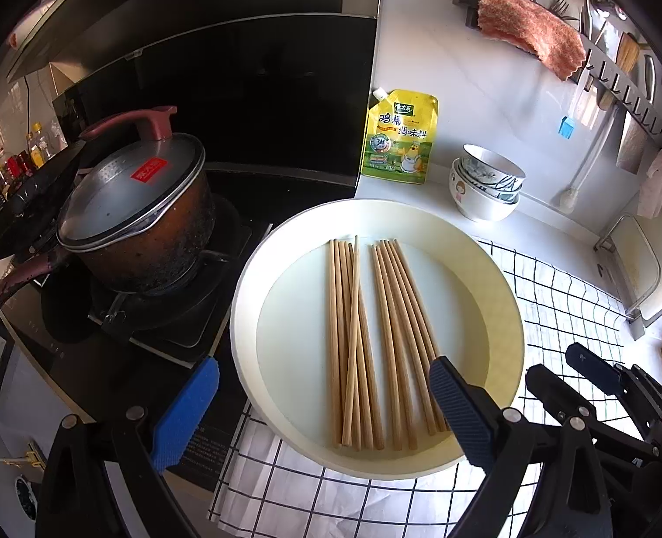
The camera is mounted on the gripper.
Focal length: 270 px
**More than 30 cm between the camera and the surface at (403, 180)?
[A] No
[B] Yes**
B

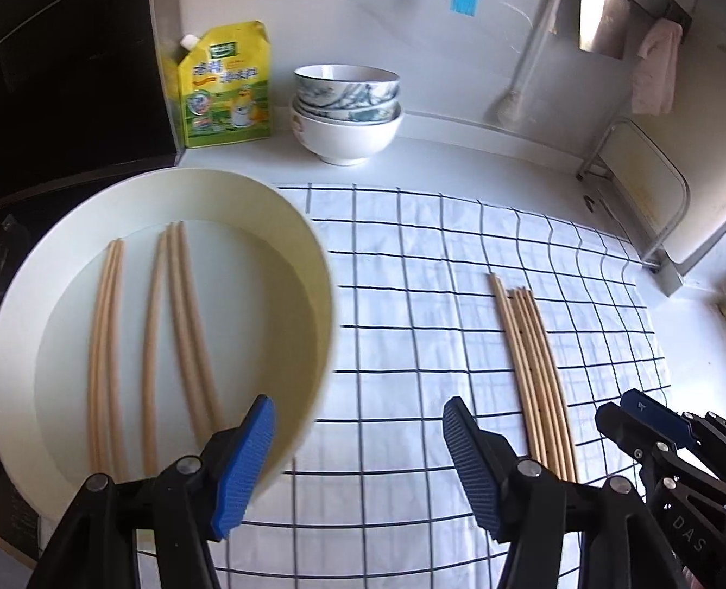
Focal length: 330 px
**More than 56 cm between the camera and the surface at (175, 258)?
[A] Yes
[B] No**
B

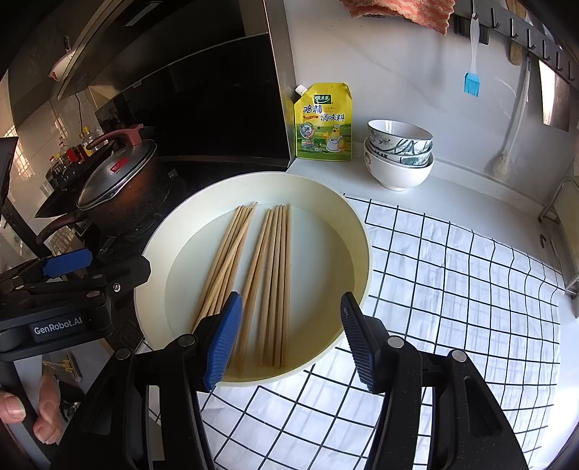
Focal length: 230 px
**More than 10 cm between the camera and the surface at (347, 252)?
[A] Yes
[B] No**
A

